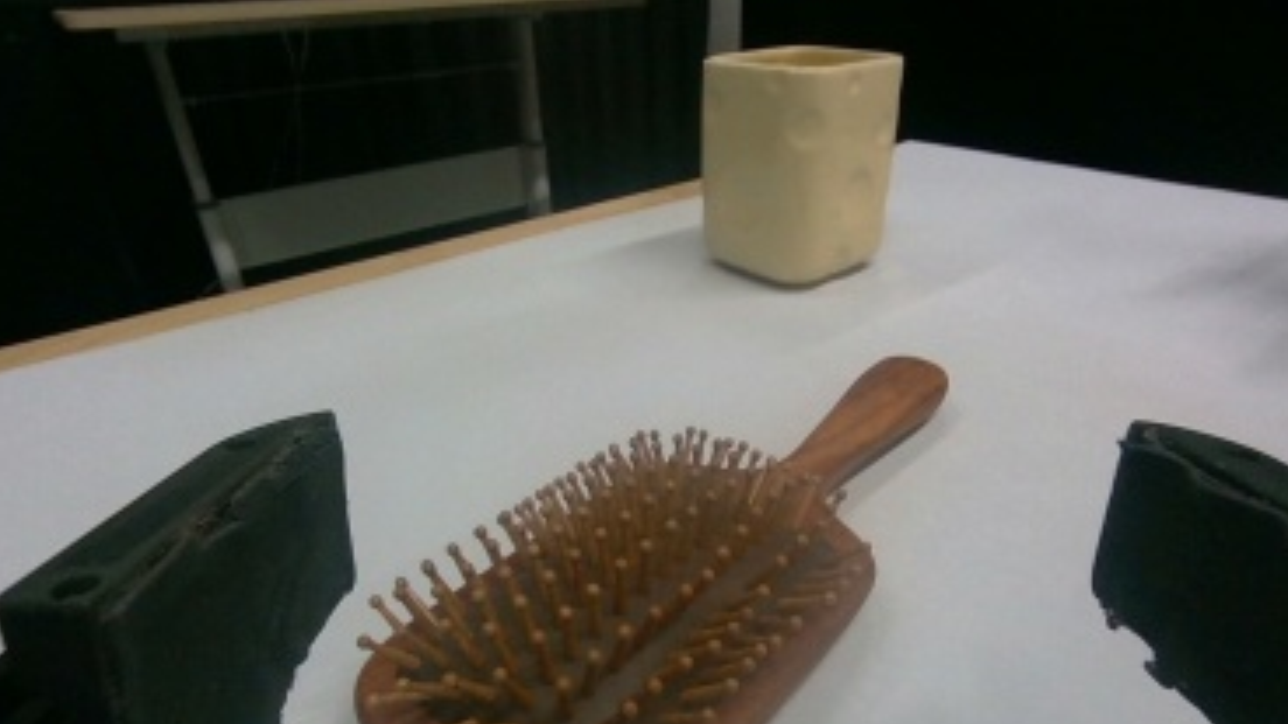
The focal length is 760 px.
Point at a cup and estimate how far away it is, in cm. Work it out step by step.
Location: (803, 159)
Edge pixels: (701, 166), (890, 166)
Apparent size = 890 - 701 = 189 px
True size ~ 10.0 cm
Distance from the camera = focal length * true size / apparent size = 760 * 10.0 / 189 = 40.2 cm
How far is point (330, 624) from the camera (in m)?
0.210
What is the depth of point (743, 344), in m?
0.356
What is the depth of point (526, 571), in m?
0.186
